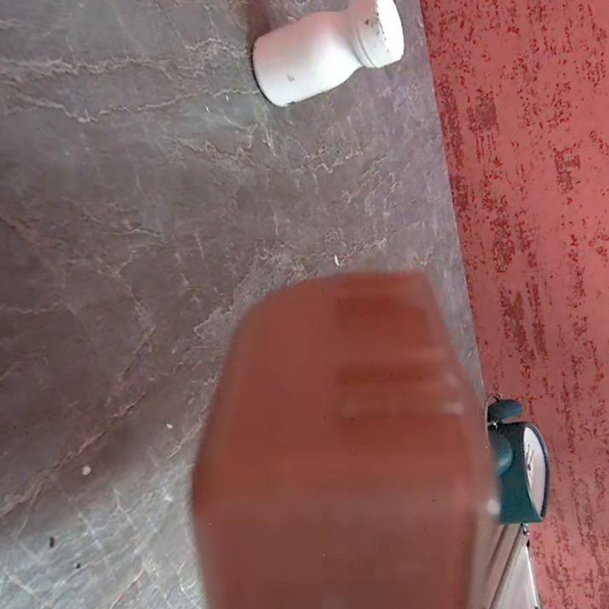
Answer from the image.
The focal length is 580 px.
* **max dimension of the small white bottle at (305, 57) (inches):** 3.0
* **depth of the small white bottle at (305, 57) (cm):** 28.8
